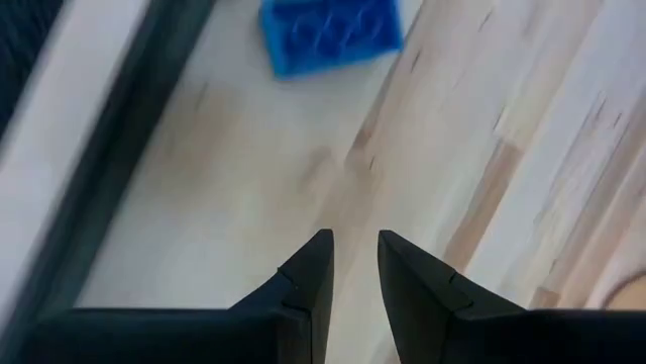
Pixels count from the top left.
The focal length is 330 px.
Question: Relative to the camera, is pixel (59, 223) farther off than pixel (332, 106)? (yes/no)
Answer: no

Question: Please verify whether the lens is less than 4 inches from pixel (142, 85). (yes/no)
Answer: no

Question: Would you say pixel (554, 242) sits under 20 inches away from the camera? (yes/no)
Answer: yes

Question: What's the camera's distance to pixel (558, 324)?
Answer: about 1.4 inches

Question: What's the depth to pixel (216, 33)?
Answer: about 6.0 inches

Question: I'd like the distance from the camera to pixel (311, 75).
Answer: about 6.9 inches

